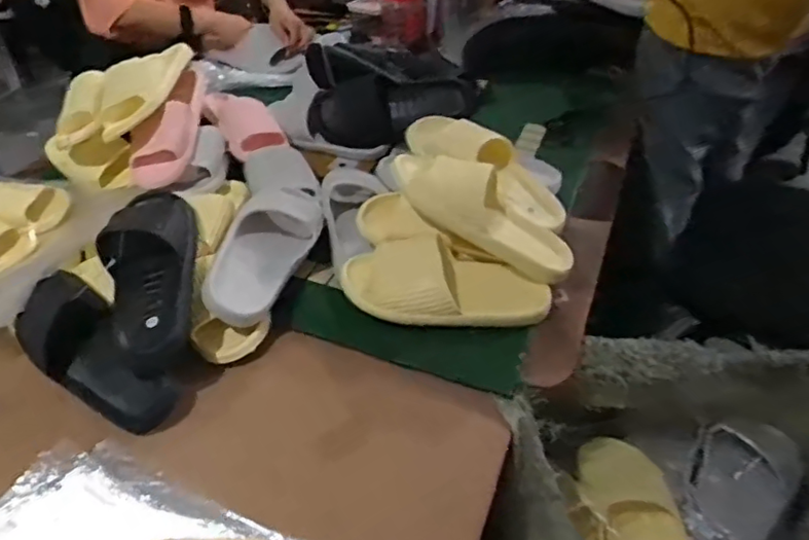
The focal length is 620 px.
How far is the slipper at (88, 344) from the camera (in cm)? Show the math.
Opposite edges: (28, 297), (167, 418)
Actual span across the line of sight ≈ 21.7 cm
Span in the image = √((167 - 28)² + (418 - 297)²) = 184 px
Depth = focal length · actual span / span in the image = 620 · 21.7 / 184 = 73.1 cm
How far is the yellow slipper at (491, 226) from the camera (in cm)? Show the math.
Opposite edges: (399, 167), (572, 264)
Actual span across the line of sight ≈ 25.6 cm
Span in the image = √((572 - 399)² + (264 - 167)²) = 198 px
Depth = focal length · actual span / span in the image = 620 · 25.6 / 198 = 80.2 cm
